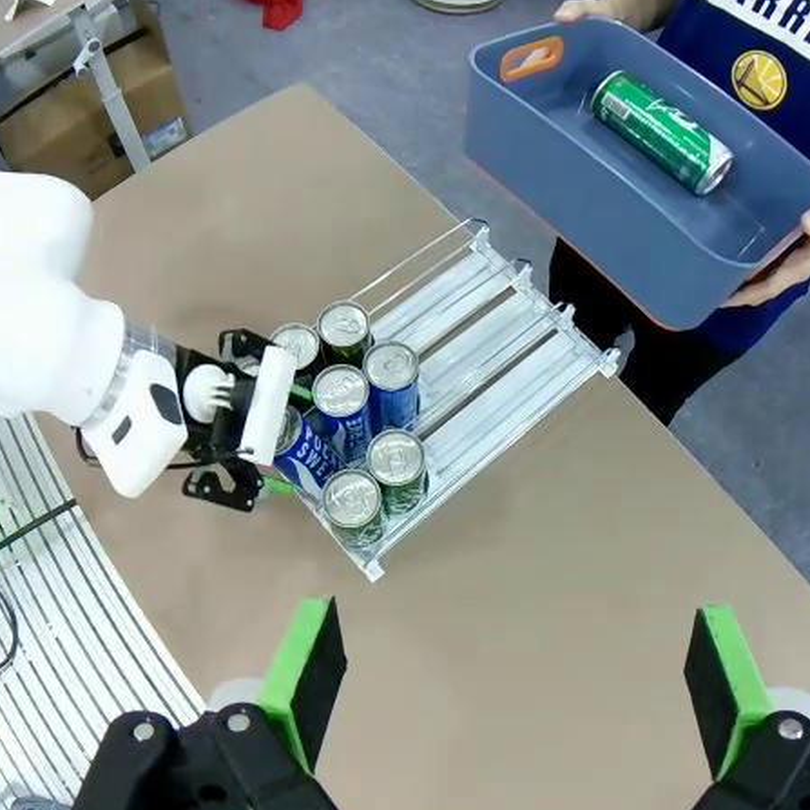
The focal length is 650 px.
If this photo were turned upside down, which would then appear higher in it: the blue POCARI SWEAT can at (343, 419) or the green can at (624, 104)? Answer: The blue POCARI SWEAT can.
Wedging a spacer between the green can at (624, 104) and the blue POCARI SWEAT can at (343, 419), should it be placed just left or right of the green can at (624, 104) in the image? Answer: Left.
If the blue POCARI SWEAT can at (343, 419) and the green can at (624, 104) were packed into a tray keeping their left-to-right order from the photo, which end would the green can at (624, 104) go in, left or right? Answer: Right.
